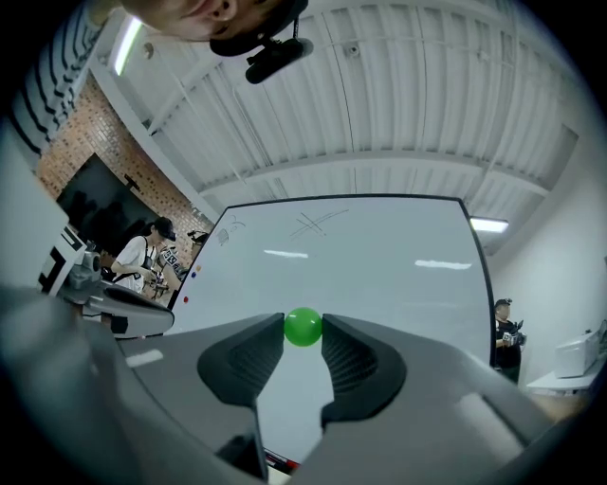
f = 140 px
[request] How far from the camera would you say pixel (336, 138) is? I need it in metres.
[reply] 1.41
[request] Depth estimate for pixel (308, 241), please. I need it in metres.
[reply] 0.50
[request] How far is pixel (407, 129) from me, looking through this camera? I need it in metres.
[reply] 1.10
